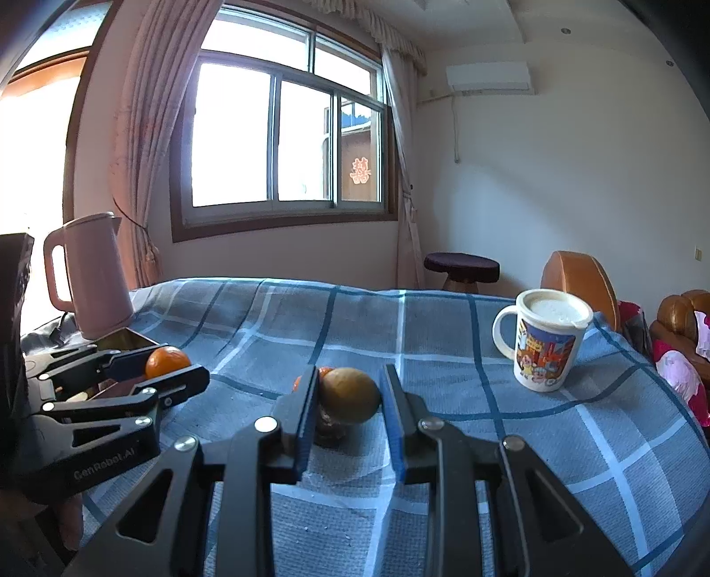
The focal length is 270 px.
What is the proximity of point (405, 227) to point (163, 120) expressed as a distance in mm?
2076

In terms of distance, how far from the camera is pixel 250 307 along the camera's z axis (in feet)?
1.365

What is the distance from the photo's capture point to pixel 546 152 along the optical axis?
5.000 ft

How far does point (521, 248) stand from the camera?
1952mm

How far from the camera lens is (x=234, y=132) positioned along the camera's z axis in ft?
3.909

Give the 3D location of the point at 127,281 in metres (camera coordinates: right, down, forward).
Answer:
(-0.917, -0.093, 0.859)

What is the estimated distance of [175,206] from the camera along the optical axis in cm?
100.8

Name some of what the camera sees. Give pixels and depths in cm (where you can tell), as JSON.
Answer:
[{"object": "cartoon mug", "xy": [548, 340], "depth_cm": 21.8}, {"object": "yellow-brown fruit", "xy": [351, 394], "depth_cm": 10.7}, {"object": "pink kettle", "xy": [96, 275]}]

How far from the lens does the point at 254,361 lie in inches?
12.48

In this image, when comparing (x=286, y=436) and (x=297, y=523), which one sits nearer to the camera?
(x=286, y=436)

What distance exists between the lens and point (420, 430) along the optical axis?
73 millimetres

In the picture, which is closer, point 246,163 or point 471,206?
point 246,163

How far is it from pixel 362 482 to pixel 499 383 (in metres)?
0.200

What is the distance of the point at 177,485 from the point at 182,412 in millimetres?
219

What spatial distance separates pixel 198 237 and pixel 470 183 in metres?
2.202

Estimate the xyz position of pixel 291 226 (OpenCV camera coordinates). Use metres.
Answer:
(-0.326, -0.463, 1.551)

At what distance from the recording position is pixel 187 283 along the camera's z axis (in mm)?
470

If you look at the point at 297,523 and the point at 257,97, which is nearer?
the point at 297,523
